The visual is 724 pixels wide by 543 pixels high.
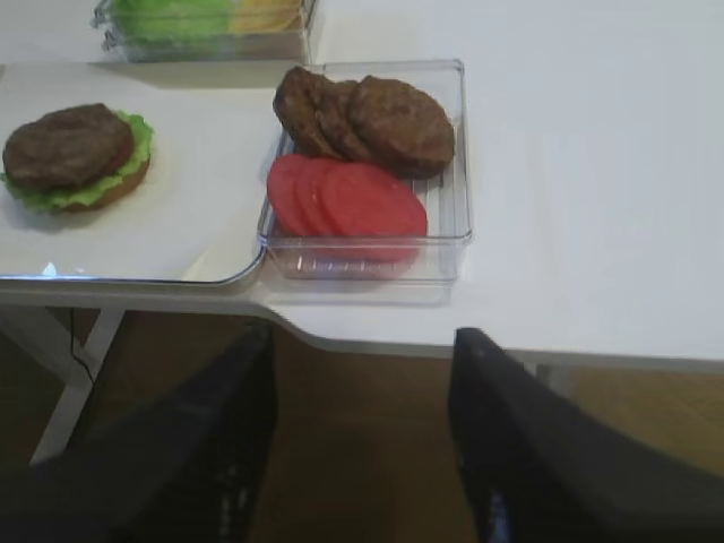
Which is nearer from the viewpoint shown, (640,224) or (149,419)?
(149,419)

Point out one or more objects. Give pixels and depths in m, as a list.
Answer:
- hamburger (74,155): 0.409 m

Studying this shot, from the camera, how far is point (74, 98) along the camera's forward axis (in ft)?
1.72

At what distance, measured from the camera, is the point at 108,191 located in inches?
16.52

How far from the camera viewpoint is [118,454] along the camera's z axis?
0.07 m

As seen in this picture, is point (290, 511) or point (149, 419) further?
point (290, 511)

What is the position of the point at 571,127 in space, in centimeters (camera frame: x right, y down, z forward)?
(17.0, -10.5, 45.6)

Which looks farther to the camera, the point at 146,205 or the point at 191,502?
the point at 146,205

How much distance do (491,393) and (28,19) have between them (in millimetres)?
744

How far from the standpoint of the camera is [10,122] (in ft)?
1.67

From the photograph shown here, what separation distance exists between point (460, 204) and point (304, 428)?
905 millimetres

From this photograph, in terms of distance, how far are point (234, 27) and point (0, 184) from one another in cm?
23.7

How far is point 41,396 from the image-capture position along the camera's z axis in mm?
1208

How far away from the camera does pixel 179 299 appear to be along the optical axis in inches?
14.60

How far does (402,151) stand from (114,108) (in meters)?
0.29

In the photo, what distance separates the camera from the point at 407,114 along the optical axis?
0.42 metres

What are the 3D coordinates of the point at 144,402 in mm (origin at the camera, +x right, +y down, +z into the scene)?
(-487, 326, 1226)

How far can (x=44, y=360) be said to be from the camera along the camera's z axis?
1036 mm
